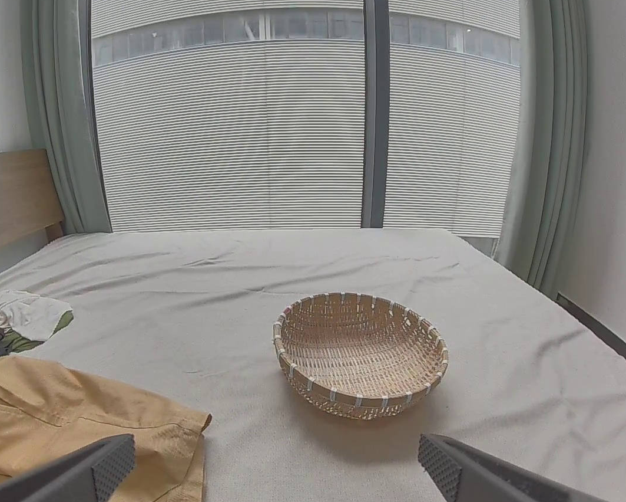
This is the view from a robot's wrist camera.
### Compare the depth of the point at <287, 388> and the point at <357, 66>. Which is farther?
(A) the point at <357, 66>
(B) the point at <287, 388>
(A) the point at <357, 66>

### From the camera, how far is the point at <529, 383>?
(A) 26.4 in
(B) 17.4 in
(B) 17.4 in

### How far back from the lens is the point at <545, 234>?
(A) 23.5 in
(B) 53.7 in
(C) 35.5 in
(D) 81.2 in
(B) 53.7 in

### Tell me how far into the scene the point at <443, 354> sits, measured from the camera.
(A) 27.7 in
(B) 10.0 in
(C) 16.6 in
(C) 16.6 in

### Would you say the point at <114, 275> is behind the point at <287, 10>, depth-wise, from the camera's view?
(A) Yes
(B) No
(B) No

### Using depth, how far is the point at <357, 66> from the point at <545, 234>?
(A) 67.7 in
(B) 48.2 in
(B) 48.2 in

